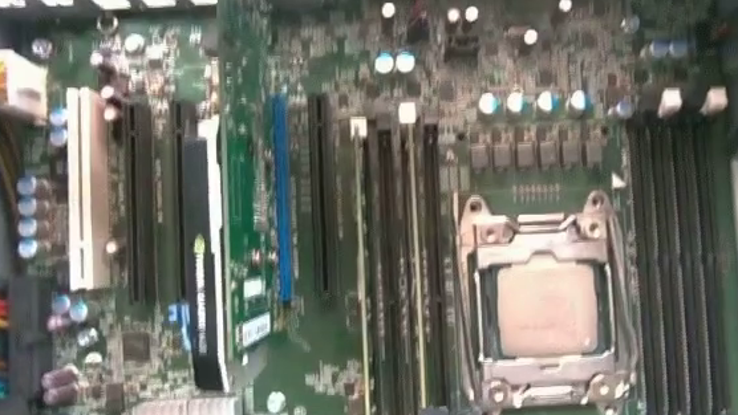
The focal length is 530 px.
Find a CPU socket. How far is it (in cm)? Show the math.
Position in the image: (546, 334)
Endpoints: (545, 213), (549, 404)
Size in the image = √((549 − 545)² + (404 − 213)²) = 191 px
Actual size ≈ 8.4 cm
Distance from the camera = focal length × actual size ÷ size in the image = 530 × 8.4 ÷ 191 = 23.3 cm
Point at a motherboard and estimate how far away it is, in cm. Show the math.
Position in the image: (309, 228)
Endpoints: (21, 240), (731, 222)
Size in the image = √((731 − 21)² + (240 − 222)²) = 710 px
Actual size ≈ 31.8 cm
Distance from the camera = focal length × actual size ÷ size in the image = 530 × 31.8 ÷ 710 = 23.7 cm
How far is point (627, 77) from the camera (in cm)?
24.3
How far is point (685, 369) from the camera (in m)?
0.235
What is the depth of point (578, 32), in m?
0.244
